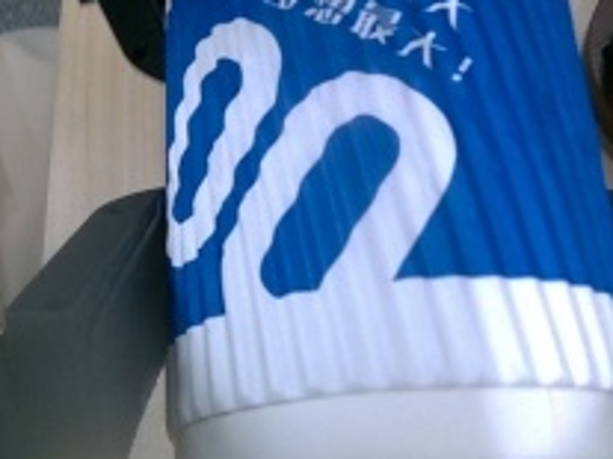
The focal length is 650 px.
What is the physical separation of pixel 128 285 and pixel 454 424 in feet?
0.128

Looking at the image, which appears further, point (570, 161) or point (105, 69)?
point (105, 69)

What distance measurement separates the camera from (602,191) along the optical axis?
0.072 m

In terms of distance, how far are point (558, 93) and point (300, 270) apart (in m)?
0.034

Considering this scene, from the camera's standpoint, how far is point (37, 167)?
308 mm

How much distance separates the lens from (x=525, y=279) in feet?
0.198

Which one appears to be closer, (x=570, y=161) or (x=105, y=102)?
(x=570, y=161)

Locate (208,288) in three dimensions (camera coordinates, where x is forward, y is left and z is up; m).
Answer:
(0.067, 0.010, -0.006)

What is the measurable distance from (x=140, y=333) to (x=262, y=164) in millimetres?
27

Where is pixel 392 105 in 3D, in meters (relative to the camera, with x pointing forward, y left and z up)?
(0.063, -0.008, 0.012)

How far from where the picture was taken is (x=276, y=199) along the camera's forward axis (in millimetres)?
64

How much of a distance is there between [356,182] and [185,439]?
0.032 metres

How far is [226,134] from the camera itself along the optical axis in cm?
6.8

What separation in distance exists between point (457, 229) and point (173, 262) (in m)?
0.033

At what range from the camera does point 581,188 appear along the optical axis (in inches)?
2.66

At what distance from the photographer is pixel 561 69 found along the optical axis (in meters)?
0.070

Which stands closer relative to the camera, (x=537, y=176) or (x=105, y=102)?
(x=537, y=176)

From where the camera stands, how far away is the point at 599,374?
0.202ft

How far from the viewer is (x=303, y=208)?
0.063 metres

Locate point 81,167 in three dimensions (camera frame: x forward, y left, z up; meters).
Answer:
(0.218, 0.076, 0.021)

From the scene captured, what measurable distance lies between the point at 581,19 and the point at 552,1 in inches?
6.17
